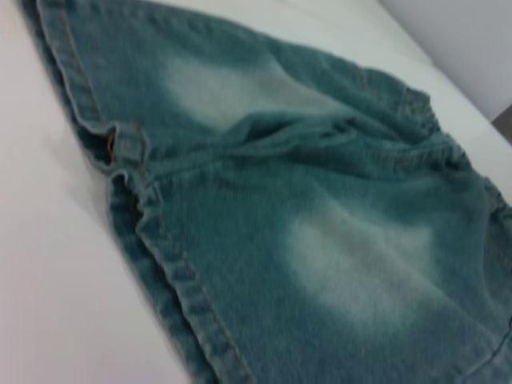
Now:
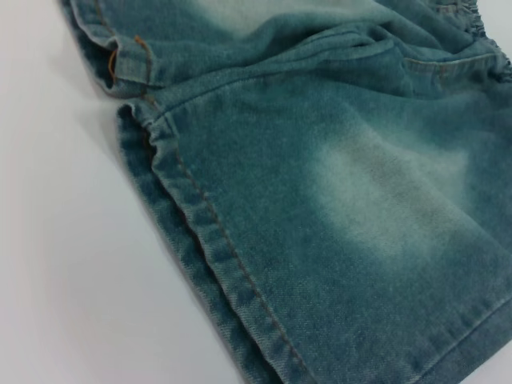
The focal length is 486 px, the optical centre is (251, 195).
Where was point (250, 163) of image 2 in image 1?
[227, 230]
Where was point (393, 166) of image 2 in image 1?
[360, 239]
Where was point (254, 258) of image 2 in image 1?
[229, 315]
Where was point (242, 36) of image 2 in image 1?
[222, 130]
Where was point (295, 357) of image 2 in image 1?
out of view
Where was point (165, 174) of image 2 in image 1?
[147, 235]
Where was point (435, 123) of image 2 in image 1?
[399, 204]
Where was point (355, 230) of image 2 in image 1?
[326, 295]
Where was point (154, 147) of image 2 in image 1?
[141, 212]
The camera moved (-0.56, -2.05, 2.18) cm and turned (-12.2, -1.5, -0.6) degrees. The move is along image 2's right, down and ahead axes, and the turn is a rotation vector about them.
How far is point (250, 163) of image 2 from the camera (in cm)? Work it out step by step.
Match in image 1: (227, 230)
Lens distortion: small
Without the rotation = (227, 230) rotated by (12.2, 1.5, 0.6) degrees = (240, 126)
Parallax in y = 126 - 163 = -37 px
Pixels from centre = 126 - 195 = -69 px
Depth = (focal length · move down - pixels from centre · move ahead) / parallax = (486 · (-2.05) - (-69) · 2.18) / (-37) = (-996.3 - (-150.42)) / (-37) = -845.88 / (-37) = 22.9 cm
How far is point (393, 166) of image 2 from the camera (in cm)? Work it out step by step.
Match in image 1: (360, 239)
Lens distortion: small
Without the rotation = (360, 239) rotated by (12.2, 1.5, 0.6) degrees = (374, 136)
Parallax in y = 136 - 166 = -30 px
Pixels from centre = 136 - 195 = -59 px
Depth = (focal length · move down - pixels from centre · move ahead) / parallax = (486 · (-2.05) - (-59) · 2.18) / (-30) = (-996.3 - (-128.62)) / (-30) = -867.68 / (-30) = 28.9 cm
